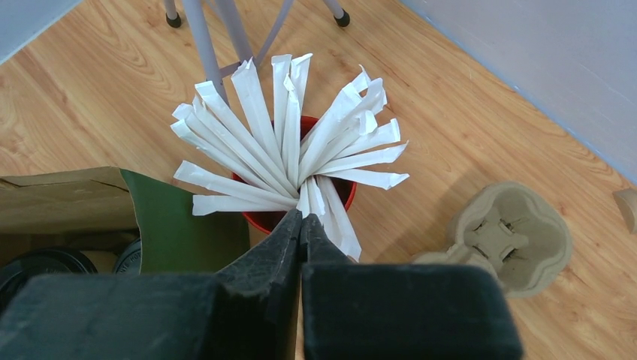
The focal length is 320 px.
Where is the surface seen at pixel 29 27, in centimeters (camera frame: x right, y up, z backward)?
(-43.2, 22.8, -48.3)

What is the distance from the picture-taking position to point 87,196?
0.194 metres

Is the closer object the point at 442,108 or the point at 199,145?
the point at 199,145

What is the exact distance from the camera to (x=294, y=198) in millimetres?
271

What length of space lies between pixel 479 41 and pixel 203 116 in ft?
1.264

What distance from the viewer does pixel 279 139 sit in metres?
0.272

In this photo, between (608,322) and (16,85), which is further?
(16,85)

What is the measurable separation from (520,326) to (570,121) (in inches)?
10.58

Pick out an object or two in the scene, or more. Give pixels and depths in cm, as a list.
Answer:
- red cup (259, 219): 28.6 cm
- beige pulp cup tray (503, 232): 36.9 cm

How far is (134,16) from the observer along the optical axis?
1.582 ft

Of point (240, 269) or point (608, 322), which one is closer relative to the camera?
point (240, 269)

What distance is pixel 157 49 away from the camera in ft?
1.538

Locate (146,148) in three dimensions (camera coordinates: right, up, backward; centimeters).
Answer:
(-23.0, 4.0, -43.7)

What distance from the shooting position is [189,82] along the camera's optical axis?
0.456 m

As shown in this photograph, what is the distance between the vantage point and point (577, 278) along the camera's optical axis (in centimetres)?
38.8

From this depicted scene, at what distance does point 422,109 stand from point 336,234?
0.280 m

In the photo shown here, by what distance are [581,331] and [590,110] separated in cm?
26.2

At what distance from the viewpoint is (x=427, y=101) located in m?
0.441
